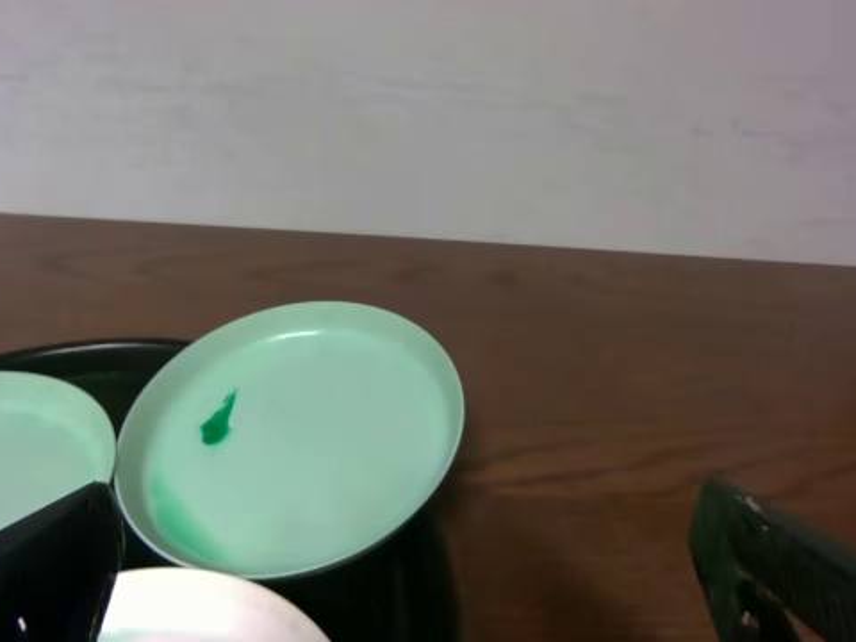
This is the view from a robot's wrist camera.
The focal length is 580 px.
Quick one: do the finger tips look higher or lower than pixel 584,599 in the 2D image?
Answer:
higher
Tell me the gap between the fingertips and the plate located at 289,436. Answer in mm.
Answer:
234
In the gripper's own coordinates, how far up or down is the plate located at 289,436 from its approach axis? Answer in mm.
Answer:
121 down
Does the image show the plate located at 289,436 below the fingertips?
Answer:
no
